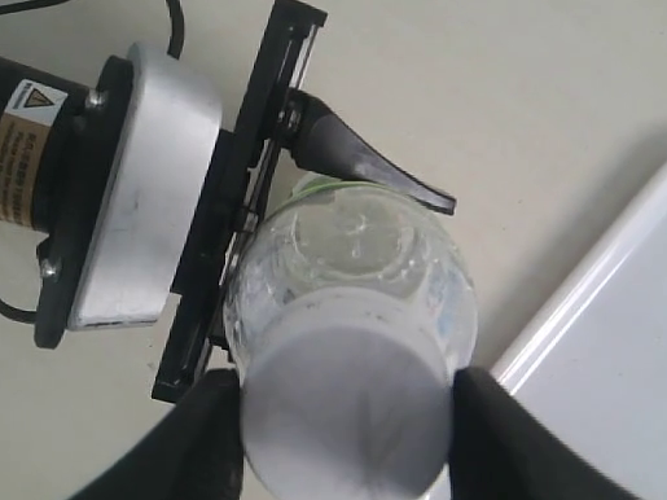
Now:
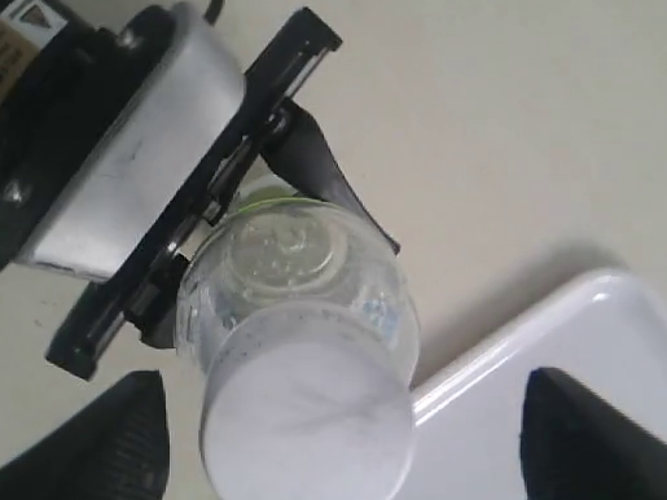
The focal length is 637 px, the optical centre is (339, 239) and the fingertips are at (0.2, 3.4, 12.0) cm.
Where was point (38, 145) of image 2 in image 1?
[59, 218]
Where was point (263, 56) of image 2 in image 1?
[260, 55]
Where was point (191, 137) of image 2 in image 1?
[183, 169]
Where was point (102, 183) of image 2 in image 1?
[118, 238]
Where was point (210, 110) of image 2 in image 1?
[192, 139]
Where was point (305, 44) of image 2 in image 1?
[290, 31]
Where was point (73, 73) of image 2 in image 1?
[74, 141]
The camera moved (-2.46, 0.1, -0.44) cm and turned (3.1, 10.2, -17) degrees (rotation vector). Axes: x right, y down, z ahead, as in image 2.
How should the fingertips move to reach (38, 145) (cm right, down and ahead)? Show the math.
In image 1: (59, 218)
Lens distortion: small
With the camera's turn undone = (59, 218) rotated by (-3.1, -10.2, 17) degrees = (-70, 145)
Parallax in x = -70 - 38 = -108 px
Pixels from centre = -70 - 339 = -409 px
Depth = (focal length × move right - pixels from centre × move ahead) / parallax = (637 × (-2.46) - (-409) × (-0.44)) / (-108) = (-1567.02 - 179.96) / (-108) = -1746.98 / (-108) = 16.2 cm
Right of the camera = (x - centre x) × depth / focal length = (38 - 339) × 16.2 / 637 = -7.7 cm
Down from the camera = (y - centre y) × depth / focal length = (145 - 239) × 16.2 / 637 = -2.4 cm
Offset = (right, down, depth) - fingertips = (-7.7, -2.4, 16.2) - (0.2, 3.4, 12.0) = (-7.9, -5.8, 4.2) cm
Would the fingertips close on that exact spot? no
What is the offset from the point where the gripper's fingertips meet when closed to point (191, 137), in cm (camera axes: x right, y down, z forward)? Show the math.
In image 1: (183, 169)
Lens distortion: small
With the camera's turn undone = (183, 169) rotated by (-3.1, -10.2, 17) degrees = (84, 138)
Parallax in x = 84 - 191 = -107 px
Pixels from centre = 84 - 339 = -255 px
Depth = (focal length × move right - pixels from centre × move ahead) / parallax = (637 × (-2.46) - (-255) × (-0.44)) / (-107) = (-1567.02 - 112.2) / (-107) = -1679.22 / (-107) = 15.7 cm
Right of the camera = (x - centre x) × depth / focal length = (191 - 339) × 15.7 / 637 = -3.6 cm
Down from the camera = (y - centre y) × depth / focal length = (137 - 239) × 15.7 / 637 = -2.5 cm
Offset = (right, down, depth) - fingertips = (-3.6, -2.5, 15.7) - (0.2, 3.4, 12.0) = (-3.8, -5.9, 3.7) cm
Would the fingertips close on that exact spot? no
